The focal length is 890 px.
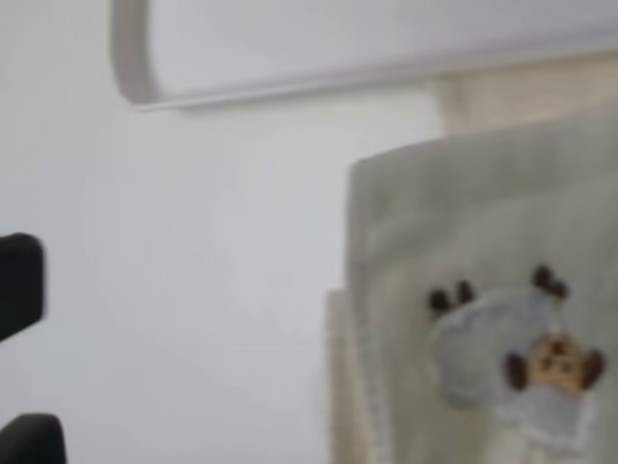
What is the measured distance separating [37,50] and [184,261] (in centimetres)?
19.3

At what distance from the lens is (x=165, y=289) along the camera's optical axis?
0.375 meters

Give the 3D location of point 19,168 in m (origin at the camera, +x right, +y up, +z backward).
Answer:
(-0.166, 0.037, -0.515)

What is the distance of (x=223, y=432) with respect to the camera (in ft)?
1.117

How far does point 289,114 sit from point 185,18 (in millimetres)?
85

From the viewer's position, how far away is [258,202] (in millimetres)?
312

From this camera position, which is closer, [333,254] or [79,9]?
[333,254]

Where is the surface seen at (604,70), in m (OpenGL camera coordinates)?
(0.071, 0.039, -0.213)

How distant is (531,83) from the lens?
0.230m

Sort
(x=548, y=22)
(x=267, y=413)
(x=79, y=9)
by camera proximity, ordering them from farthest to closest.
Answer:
(x=79, y=9) > (x=267, y=413) > (x=548, y=22)

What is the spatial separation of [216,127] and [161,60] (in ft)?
0.182

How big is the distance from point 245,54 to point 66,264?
7.74 inches

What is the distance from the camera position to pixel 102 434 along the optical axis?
434 mm

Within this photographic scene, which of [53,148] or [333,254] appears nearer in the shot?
[333,254]

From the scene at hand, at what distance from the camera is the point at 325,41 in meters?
0.281

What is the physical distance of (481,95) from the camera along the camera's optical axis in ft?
0.784

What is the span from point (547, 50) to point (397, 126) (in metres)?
0.048

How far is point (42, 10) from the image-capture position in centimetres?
47.4

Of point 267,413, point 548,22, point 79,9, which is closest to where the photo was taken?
point 548,22

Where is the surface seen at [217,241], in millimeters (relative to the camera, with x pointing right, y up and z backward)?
(-35, -4, -337)

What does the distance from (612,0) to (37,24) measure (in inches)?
13.84

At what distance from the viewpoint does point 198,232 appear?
0.348 metres

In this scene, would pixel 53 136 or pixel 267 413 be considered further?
pixel 53 136
